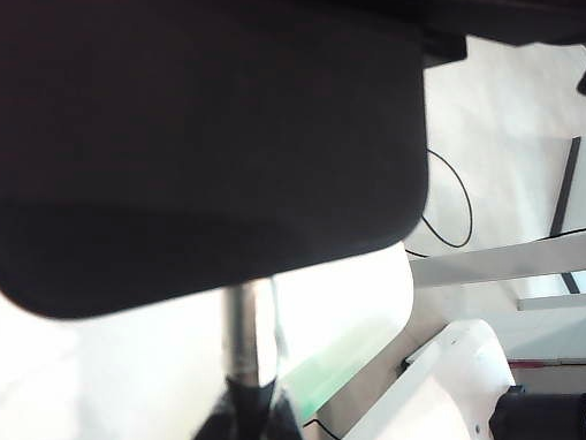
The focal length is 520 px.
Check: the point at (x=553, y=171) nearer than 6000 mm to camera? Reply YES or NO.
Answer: YES.
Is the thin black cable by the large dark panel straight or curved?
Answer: Curved
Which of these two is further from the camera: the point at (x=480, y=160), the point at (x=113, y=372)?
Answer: point at (x=480, y=160)
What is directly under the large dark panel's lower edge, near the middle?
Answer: A shiny metal post
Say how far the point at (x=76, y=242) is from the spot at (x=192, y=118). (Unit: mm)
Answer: 25
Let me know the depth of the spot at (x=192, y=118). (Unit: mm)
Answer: 82
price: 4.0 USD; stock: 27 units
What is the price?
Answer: The price is 4.0 USD.
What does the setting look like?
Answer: It looks like an indoor space with a pale floor, white furniture-like pieces and loose cables.
